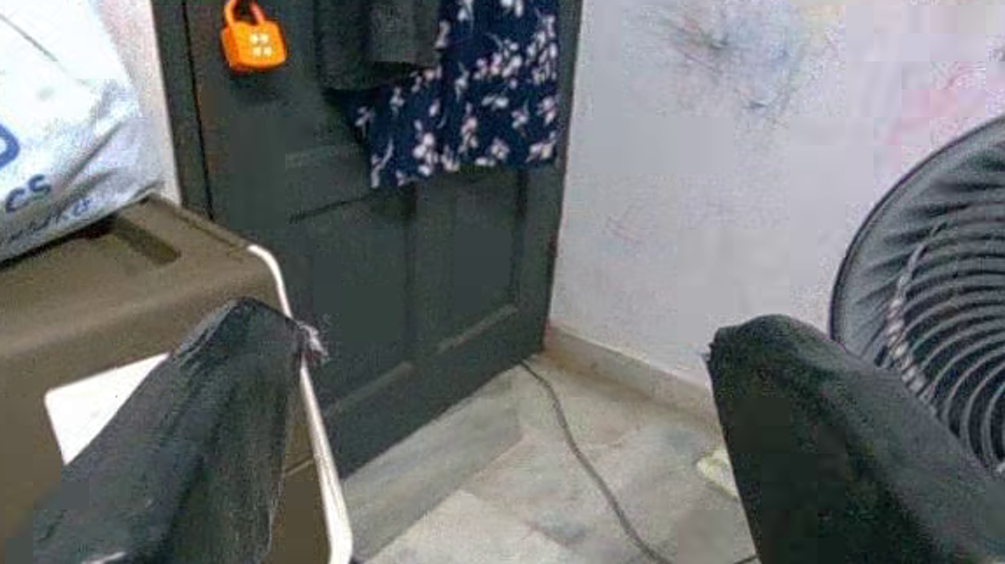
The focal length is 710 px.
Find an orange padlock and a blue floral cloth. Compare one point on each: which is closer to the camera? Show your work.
Orange padlock: pixel (253, 42), depth ≈ 76.6 cm
Blue floral cloth: pixel (482, 111), depth ≈ 109.1 cm
Depths: 76.6 < 109.1
Answer: orange padlock
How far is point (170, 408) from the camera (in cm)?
6.9
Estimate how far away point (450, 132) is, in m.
1.05
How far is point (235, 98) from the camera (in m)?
0.79
